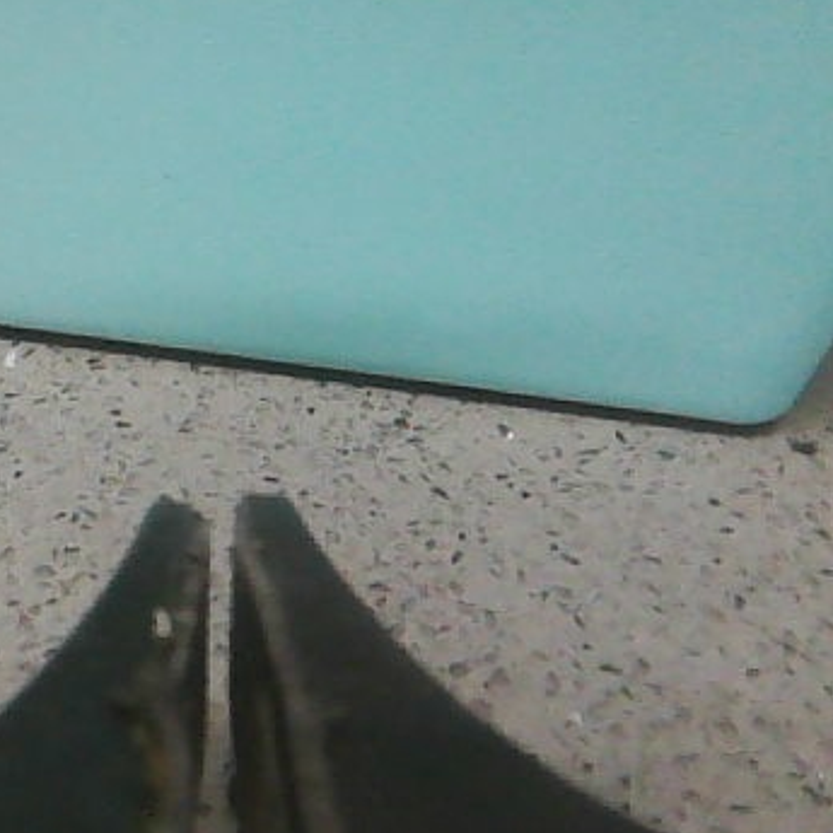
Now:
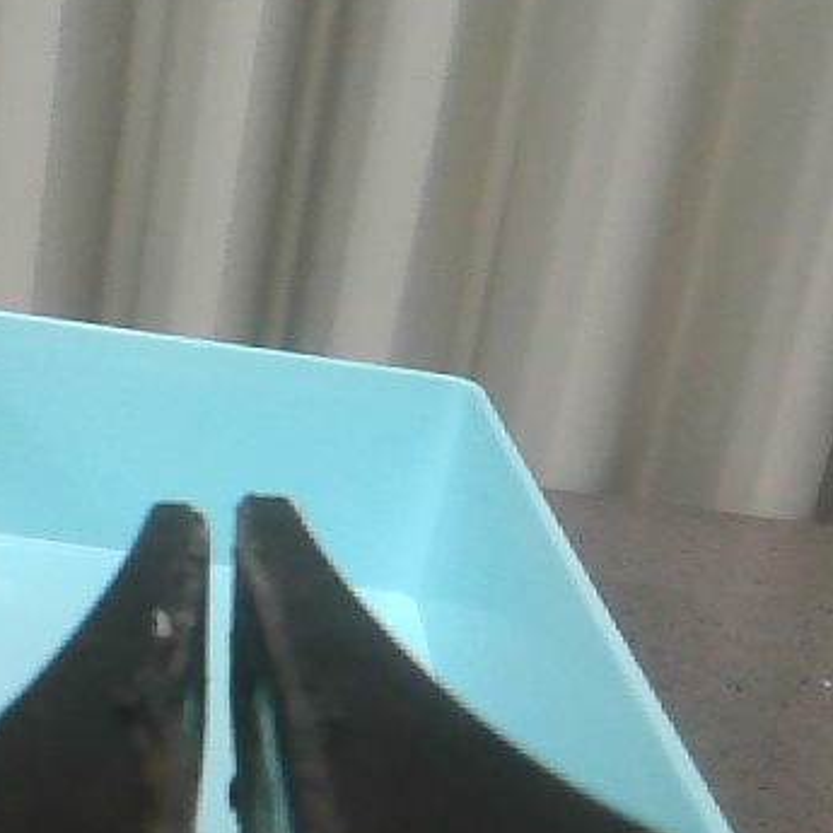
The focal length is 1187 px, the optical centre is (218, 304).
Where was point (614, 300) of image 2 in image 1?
out of view
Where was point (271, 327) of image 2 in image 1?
out of view
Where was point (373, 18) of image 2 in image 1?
out of view
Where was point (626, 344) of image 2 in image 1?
out of view
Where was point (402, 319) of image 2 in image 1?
out of view
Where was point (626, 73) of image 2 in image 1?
out of view
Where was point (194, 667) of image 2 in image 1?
on the gripper
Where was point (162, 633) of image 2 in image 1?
on the gripper
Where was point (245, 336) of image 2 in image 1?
out of view
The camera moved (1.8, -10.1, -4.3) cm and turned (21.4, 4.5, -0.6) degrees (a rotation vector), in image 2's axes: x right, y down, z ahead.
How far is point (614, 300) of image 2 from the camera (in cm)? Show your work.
In image 1: out of view, so can't triangulate
Depth ≈ 68.1 cm
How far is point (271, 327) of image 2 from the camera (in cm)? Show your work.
In image 1: out of view, so can't triangulate
Depth ≈ 70.4 cm
